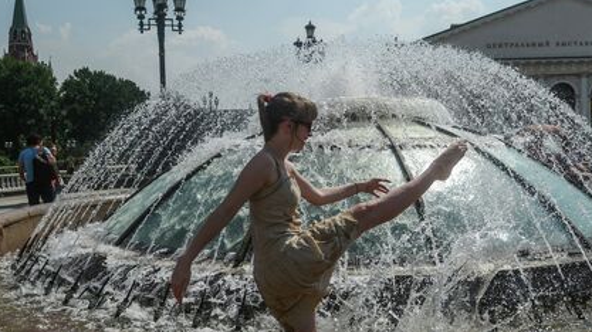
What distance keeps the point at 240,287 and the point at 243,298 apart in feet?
0.35

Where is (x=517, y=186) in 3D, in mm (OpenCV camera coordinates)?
(1734, 160, 5800)

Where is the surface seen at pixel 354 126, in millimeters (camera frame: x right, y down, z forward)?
(522, -348, 6724)

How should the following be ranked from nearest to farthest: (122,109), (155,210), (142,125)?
1. (155,210)
2. (142,125)
3. (122,109)

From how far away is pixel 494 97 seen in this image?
49.4 feet

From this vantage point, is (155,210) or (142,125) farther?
(142,125)

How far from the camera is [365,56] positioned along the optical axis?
8.22m

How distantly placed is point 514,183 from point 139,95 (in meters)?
63.1

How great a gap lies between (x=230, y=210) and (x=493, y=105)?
57.0 ft

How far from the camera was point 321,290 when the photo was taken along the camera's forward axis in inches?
114

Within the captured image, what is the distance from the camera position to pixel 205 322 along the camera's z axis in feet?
15.1

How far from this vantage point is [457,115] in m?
25.1

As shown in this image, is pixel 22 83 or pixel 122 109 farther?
pixel 122 109

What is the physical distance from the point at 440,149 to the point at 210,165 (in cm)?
197

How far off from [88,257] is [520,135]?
712 centimetres

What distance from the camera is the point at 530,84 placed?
10.2 meters

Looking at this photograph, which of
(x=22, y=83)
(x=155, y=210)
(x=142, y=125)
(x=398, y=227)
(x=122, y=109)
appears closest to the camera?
(x=398, y=227)

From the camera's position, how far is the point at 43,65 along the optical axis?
52.6 m

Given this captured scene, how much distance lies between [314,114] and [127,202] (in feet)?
15.3

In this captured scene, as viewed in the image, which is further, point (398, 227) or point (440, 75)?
point (440, 75)

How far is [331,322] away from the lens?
430 cm

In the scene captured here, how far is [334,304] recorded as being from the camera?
4436mm

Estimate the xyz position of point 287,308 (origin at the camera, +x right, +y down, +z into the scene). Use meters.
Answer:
(-0.03, 0.55, 2.89)
